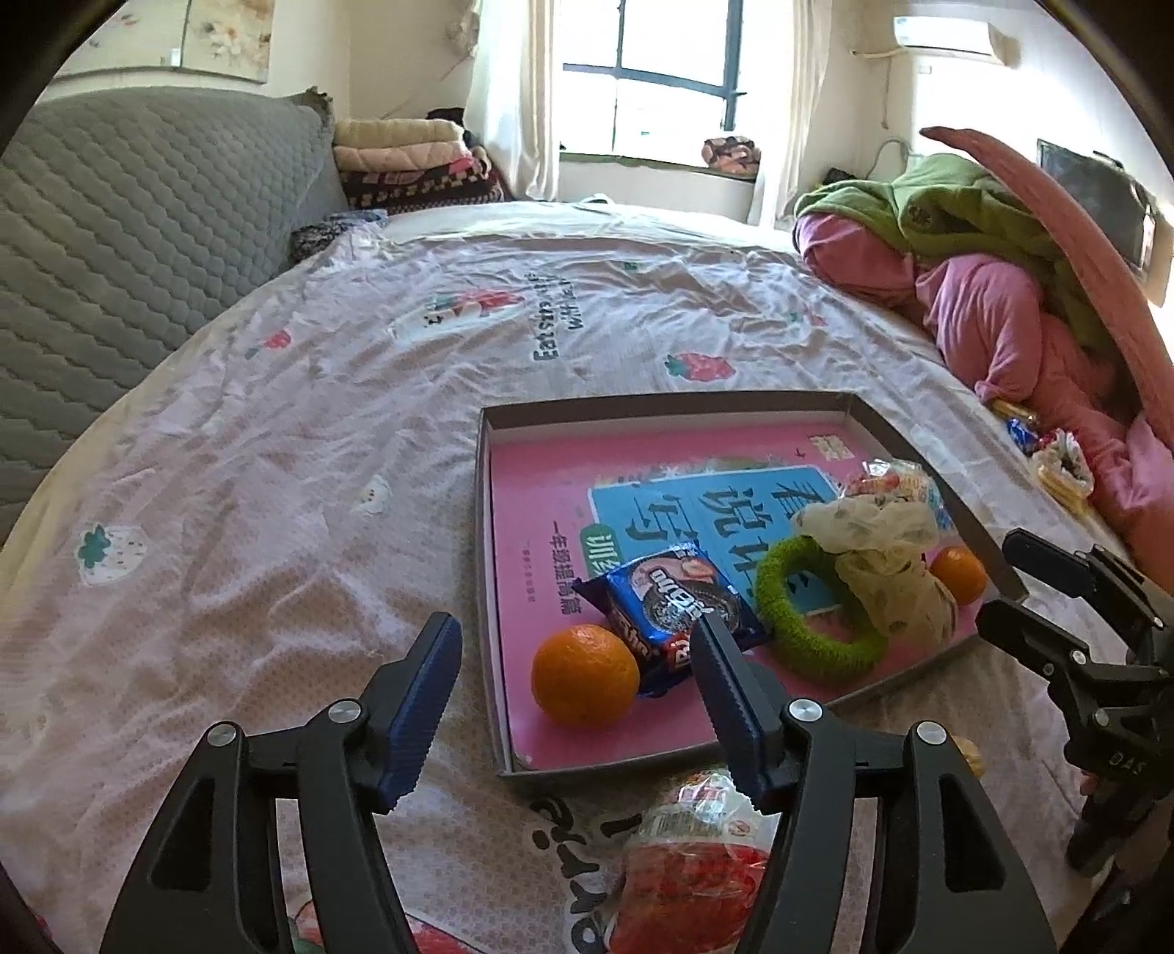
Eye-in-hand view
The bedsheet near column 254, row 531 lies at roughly 0.22 meters from the camera.
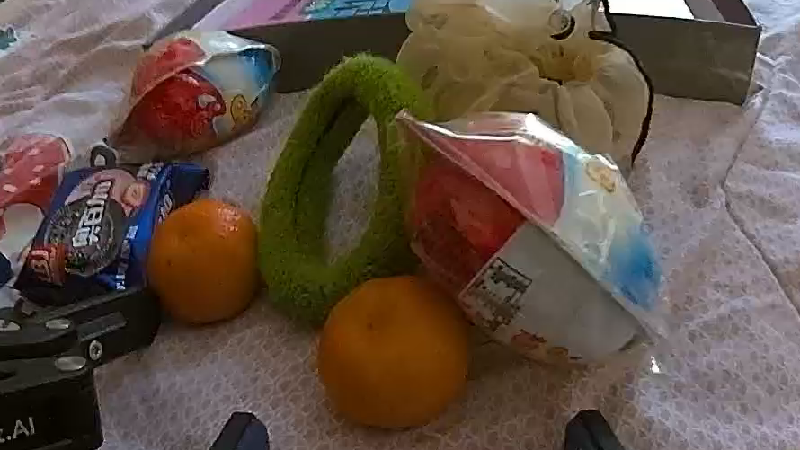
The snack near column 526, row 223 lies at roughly 0.11 meters from the camera.
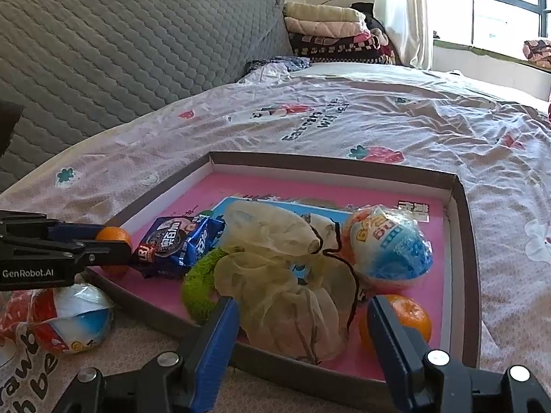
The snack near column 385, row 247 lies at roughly 0.16 meters from the camera.
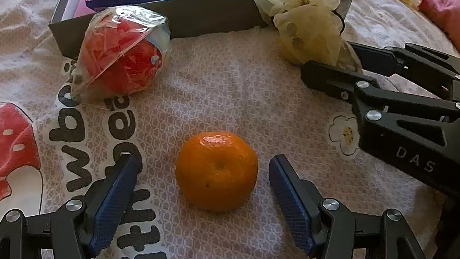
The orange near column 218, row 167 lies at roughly 0.10 meters from the camera.
